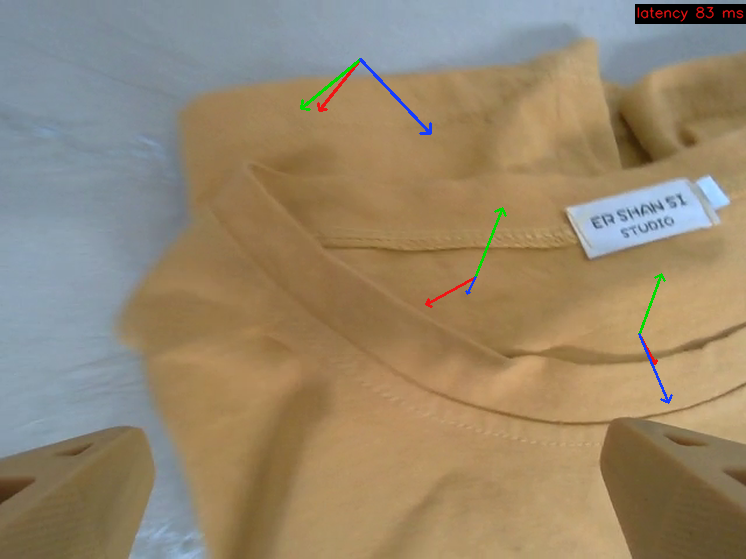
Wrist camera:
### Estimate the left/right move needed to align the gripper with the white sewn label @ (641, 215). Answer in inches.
3.1 in to the right

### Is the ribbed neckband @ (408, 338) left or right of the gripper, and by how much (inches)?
0.4 in to the right

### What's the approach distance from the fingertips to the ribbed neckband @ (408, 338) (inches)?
About 1.2 in

